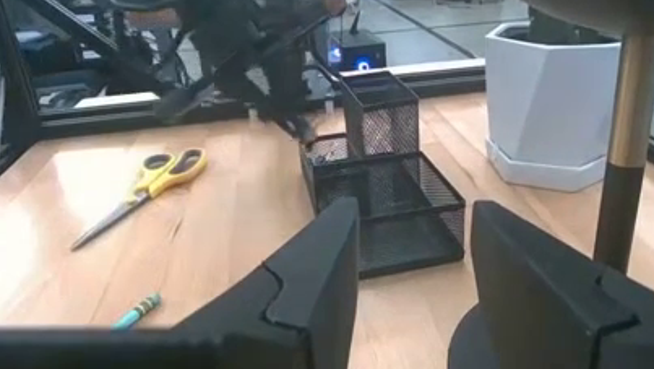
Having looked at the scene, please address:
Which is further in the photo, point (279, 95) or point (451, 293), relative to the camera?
point (279, 95)

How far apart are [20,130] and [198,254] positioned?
1.387 feet

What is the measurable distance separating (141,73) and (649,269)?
0.65 m

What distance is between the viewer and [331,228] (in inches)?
3.56

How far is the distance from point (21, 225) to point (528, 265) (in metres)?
0.56

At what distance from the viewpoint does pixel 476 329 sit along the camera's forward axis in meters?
0.33

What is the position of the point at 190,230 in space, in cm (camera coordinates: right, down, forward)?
(-12.4, 4.1, 49.9)

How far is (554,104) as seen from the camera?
46.6 centimetres

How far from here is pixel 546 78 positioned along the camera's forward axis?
454mm

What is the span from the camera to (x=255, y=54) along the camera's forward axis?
1.539 feet

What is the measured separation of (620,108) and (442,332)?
0.20 meters

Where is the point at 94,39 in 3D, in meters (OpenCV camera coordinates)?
(-0.312, -0.196, 0.718)

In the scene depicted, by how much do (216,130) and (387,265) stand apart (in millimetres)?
405

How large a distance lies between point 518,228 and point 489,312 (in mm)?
17

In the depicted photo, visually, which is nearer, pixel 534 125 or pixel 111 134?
pixel 534 125

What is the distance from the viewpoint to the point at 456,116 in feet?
2.34

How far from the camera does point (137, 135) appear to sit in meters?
0.74

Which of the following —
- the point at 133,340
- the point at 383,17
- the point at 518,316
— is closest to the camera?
the point at 133,340

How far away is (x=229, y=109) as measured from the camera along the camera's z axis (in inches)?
30.25

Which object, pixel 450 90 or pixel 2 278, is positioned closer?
pixel 2 278

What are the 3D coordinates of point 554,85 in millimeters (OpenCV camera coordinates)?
(207, -90, 456)

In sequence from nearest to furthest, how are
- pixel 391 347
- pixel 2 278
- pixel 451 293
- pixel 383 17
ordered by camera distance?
pixel 391 347, pixel 451 293, pixel 2 278, pixel 383 17

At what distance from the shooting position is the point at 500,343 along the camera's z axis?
0.09m
